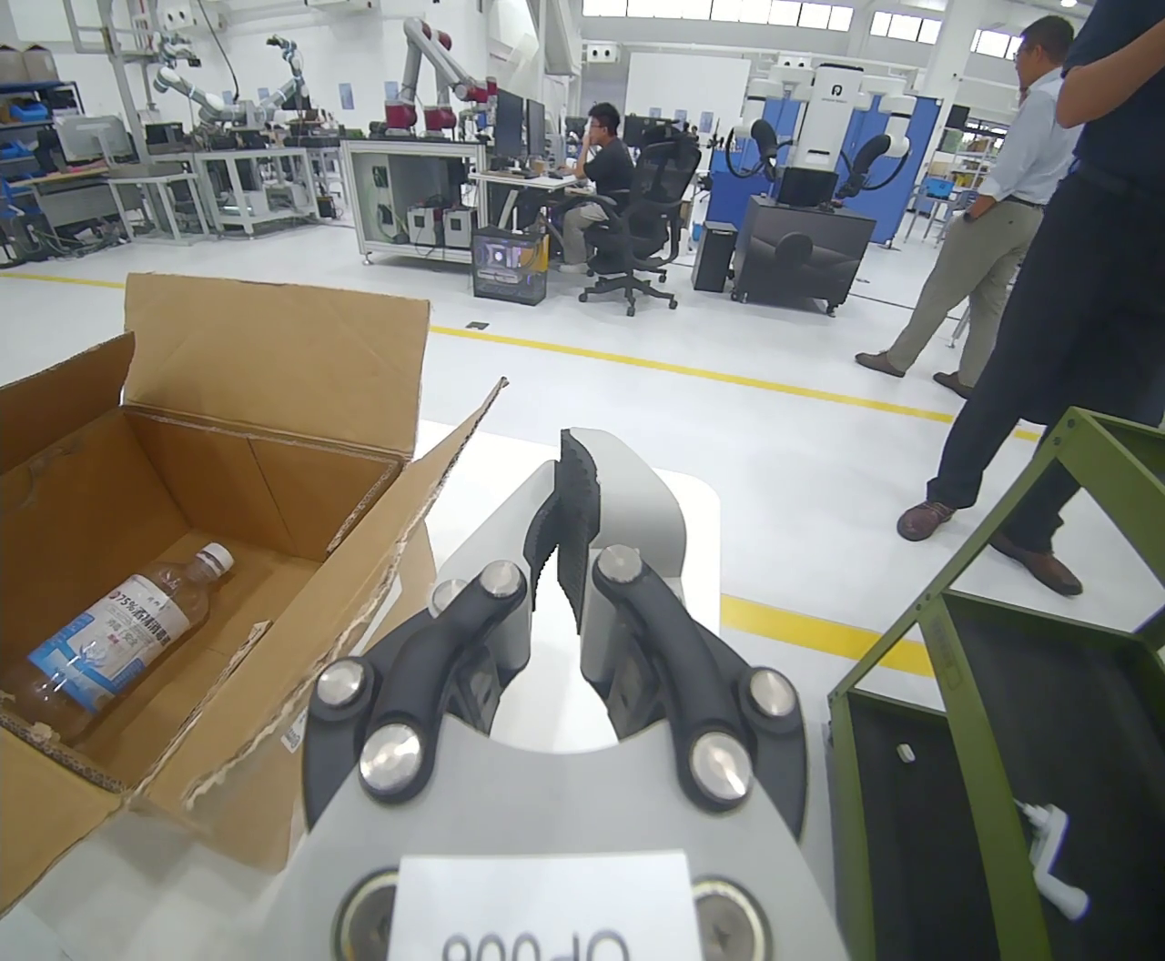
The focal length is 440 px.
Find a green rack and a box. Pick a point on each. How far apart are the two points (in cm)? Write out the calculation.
Green rack: pixel (1017, 715), depth: about 48.7 cm
Box: pixel (265, 421), depth: about 35.9 cm
Offset in the image plane: about 89.1 cm
Depth offset = 48.7 - 35.9 = 12.8 cm
Straight-line distance = sqrt(offset in the image plane^2 + depth offset^2) = sqrt(89.1^2 + 12.8^2) = 90.0 cm
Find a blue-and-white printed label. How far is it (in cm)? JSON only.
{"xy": [111, 642], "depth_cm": 31.0}
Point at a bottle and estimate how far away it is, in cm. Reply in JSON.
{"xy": [167, 595], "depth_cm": 35.1}
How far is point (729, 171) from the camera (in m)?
3.166
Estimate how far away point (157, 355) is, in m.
0.374
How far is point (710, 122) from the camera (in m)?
5.068
